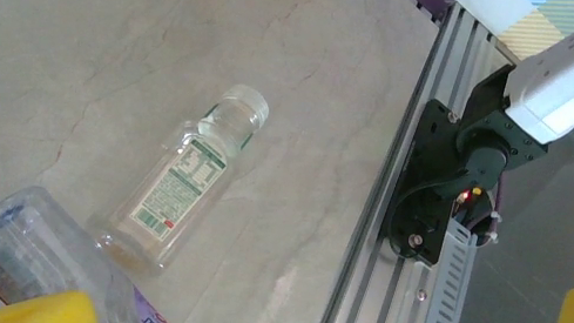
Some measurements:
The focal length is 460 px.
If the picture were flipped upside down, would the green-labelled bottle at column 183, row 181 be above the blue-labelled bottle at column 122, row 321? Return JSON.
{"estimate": "no"}
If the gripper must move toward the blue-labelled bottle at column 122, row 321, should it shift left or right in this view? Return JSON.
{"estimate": "left"}
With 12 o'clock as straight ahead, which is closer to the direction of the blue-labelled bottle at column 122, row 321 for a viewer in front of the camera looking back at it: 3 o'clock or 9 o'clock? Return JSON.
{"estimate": "3 o'clock"}
